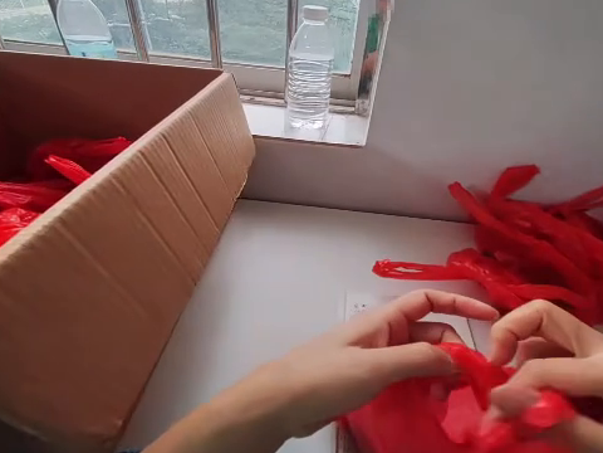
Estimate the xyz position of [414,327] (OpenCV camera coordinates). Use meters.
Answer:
(0.073, 0.083, 0.263)

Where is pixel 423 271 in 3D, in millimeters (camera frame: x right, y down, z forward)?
(153, 74, 503)

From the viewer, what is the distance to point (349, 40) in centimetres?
65.6

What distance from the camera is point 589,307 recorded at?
0.467 m

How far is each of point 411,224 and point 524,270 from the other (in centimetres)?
18.1

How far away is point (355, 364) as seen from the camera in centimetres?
21.7

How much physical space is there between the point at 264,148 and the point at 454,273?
35.9 cm

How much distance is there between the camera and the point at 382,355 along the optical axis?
0.715 ft

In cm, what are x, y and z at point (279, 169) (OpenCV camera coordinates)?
(-3.5, -11.8, 62.2)

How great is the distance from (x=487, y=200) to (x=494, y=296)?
0.222m

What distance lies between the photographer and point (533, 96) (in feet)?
1.753

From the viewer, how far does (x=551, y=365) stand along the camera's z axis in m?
0.197

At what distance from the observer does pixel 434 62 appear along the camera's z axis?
53.6 cm

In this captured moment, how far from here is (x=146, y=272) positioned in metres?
0.297

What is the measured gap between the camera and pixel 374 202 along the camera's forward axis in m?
0.634
